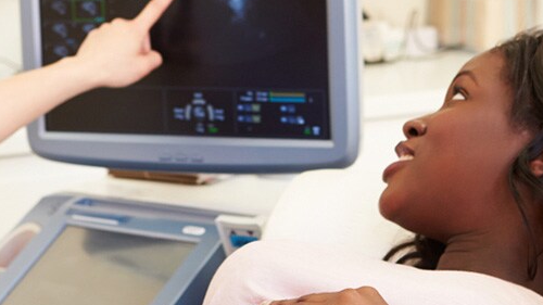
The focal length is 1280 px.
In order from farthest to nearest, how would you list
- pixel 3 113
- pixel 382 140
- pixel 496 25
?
pixel 496 25 > pixel 382 140 > pixel 3 113

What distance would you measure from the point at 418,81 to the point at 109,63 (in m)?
1.80

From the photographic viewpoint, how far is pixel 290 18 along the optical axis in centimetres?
188

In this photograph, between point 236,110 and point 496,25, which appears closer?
point 236,110

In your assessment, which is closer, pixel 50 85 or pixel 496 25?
pixel 50 85

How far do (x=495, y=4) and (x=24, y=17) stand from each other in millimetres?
2033

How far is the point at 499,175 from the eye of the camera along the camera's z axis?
1552 millimetres

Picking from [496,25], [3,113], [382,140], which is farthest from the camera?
[496,25]

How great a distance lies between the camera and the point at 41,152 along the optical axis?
208 cm

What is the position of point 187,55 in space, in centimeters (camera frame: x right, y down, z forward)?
(-13, -15, 195)

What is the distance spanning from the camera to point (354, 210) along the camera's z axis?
1826 mm

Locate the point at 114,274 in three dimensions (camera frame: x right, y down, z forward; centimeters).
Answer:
(-24, 18, 191)

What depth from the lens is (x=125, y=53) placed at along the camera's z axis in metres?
1.90

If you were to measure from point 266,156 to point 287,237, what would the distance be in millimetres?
177

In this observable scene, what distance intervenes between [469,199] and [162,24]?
62 cm

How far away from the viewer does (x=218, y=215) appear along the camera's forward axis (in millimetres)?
1988

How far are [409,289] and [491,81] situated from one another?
1.20ft

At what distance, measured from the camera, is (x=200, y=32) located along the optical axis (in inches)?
76.1

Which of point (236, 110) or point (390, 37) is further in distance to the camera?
point (390, 37)

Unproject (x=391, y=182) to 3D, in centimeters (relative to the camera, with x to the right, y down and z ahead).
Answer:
(15, 4, 157)

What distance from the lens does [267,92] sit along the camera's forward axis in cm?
192

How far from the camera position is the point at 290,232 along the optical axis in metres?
1.80

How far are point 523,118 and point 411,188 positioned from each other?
162 mm
